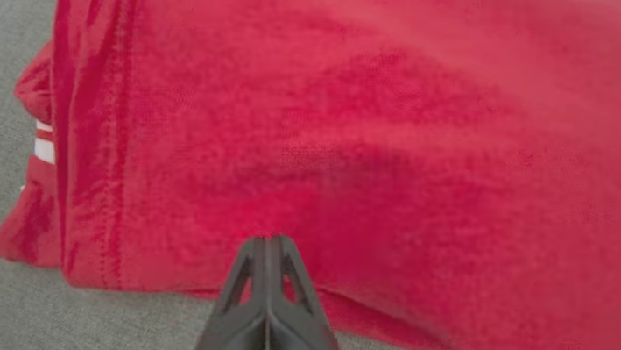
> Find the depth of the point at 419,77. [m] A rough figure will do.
Its depth is about 0.13 metres.
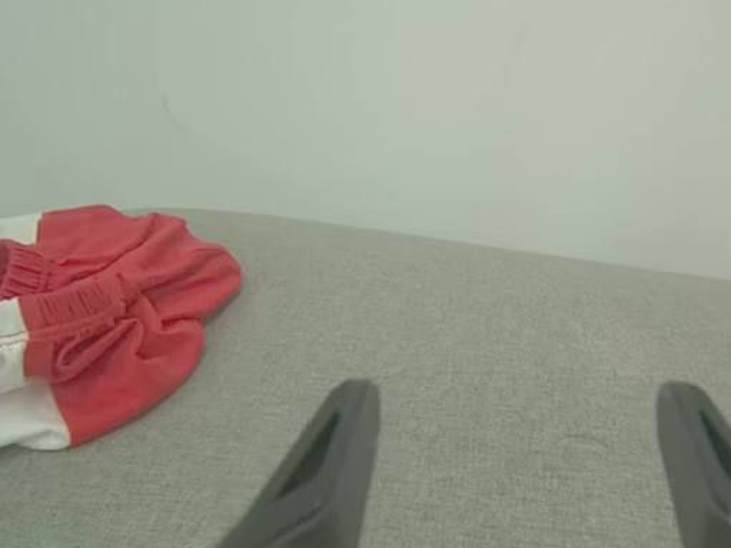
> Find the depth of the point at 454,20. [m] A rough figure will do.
Its depth is about 0.63 metres.
